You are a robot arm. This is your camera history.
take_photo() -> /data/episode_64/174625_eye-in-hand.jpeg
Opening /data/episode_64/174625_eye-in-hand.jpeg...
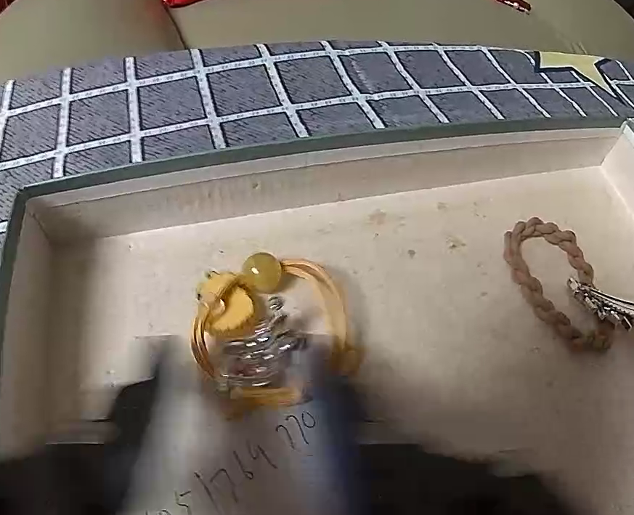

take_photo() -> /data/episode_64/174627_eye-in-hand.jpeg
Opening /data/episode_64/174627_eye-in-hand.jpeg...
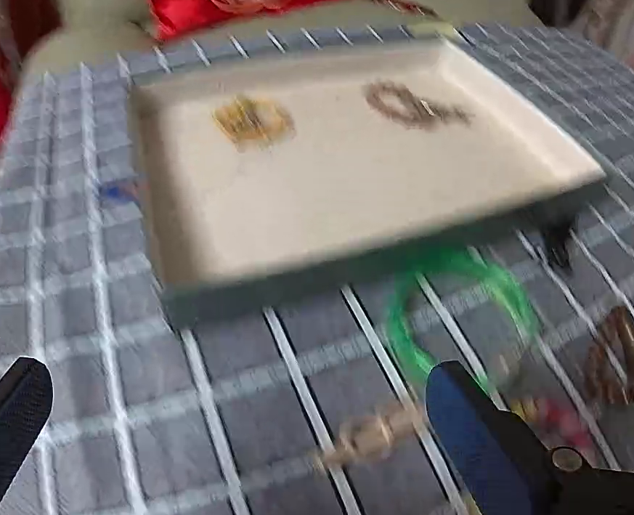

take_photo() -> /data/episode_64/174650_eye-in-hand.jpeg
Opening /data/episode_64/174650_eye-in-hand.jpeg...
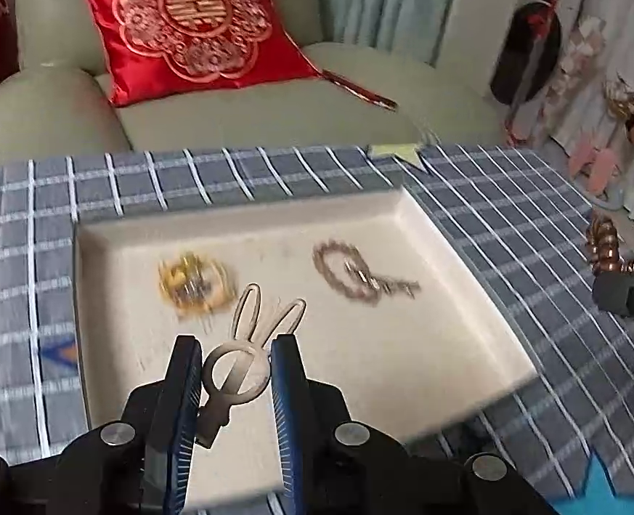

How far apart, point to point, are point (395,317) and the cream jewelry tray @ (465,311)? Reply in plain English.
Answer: About 2.6 inches apart.
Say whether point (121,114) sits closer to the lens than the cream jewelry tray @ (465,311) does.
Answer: nope
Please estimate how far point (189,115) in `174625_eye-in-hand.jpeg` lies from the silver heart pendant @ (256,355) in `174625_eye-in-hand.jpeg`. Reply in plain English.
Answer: Somewhere around 5.4 inches.
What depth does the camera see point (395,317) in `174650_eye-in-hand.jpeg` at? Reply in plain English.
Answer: Point (395,317) in `174650_eye-in-hand.jpeg` sits about 13.1 inches away.
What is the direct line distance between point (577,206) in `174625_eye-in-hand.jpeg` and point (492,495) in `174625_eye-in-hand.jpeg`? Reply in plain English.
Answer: Just about 6.6 inches.
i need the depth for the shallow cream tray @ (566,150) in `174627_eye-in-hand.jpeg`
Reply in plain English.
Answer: Roughly 11.3 inches from the viewpoint.
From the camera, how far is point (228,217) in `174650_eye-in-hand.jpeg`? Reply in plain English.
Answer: Maybe 13.4 inches.
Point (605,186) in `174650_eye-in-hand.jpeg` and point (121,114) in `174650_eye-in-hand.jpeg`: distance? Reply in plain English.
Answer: Roughly 79.9 inches.
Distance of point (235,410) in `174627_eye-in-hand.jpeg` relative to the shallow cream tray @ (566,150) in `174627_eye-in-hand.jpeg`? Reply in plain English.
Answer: Somewhere around 11.1 inches.
